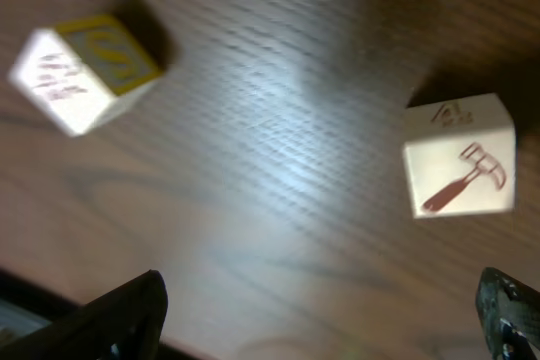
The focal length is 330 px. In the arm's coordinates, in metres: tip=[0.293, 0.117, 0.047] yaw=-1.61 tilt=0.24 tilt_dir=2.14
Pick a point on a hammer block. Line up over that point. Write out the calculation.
Hammer block: pixel (459, 150)
Spot straight below the gripper: (342, 182)
Error right in the image: about 0.037 m
Error up in the image: about 0.035 m
Image right, in the arm's axes = (cos(yaw), sin(yaw)) = (cos(-1.61), sin(-1.61)) = (-0.039, -0.999)
Image up, in the arm's axes = (-sin(yaw), cos(yaw)) = (0.999, -0.039)
Move = error right * image right + error up * image up = 0.037 * (-0.039, -0.999) + 0.035 * (0.999, -0.039) = (0.034, -0.038) m
Goal = tip + move = (0.293, 0.117) + (0.034, -0.038) = (0.327, 0.079) m
Length of the move = sqrt(0.034^2 + (-0.038)^2) = 0.051 m
Lined up already (within 0.02 m)? 0.051 >= 0.02, so no
